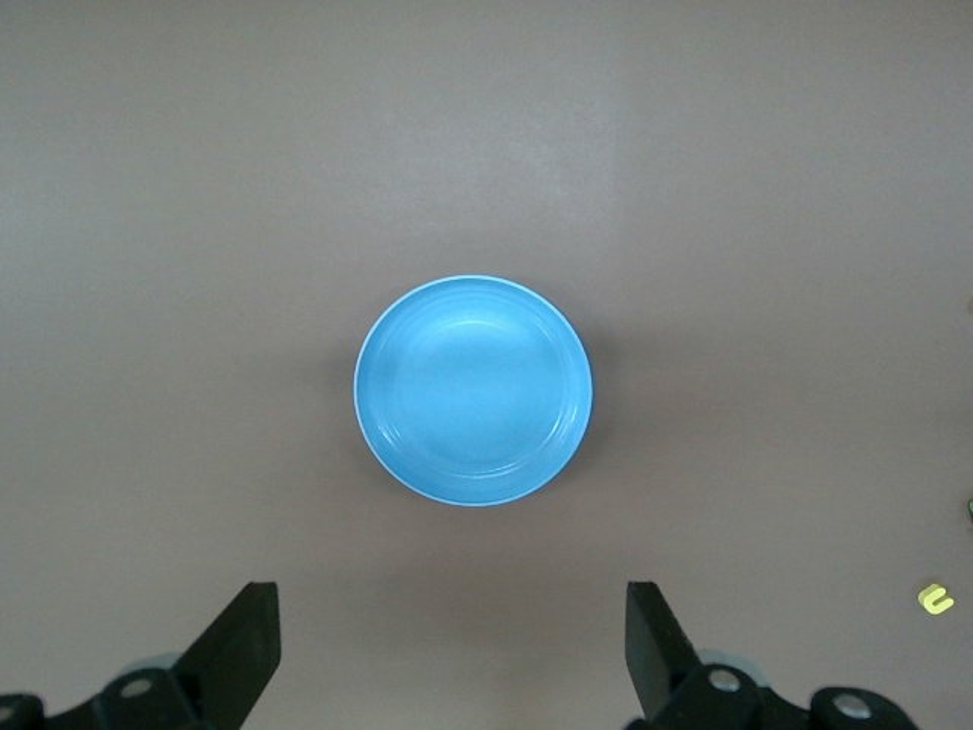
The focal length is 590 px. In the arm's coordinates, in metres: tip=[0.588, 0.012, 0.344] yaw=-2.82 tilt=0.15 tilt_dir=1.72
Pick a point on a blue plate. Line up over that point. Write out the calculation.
Blue plate: pixel (472, 373)
Spot straight below the gripper: (489, 347)
Offset right in the picture ≈ -0.016 m
Offset up in the picture ≈ -0.022 m
Picture right, in the arm's axes = (cos(yaw), sin(yaw)) = (cos(-2.82), sin(-2.82)) = (-0.949, -0.316)
Picture up, in the arm's axes = (-sin(yaw), cos(yaw)) = (0.316, -0.949)
Move = offset right × picture right + offset up × picture up = -0.016 × (-0.949, -0.316) + (-0.022) × (0.316, -0.949) = (0.008, 0.026) m
Goal = tip + move = (0.588, 0.012) + (0.008, 0.026) = (0.596, 0.038) m
Length of the move = √(0.008² + 0.026²) = 0.027 m
Lined up already (within 0.02 m)? 0.027 ≥ 0.02, so no
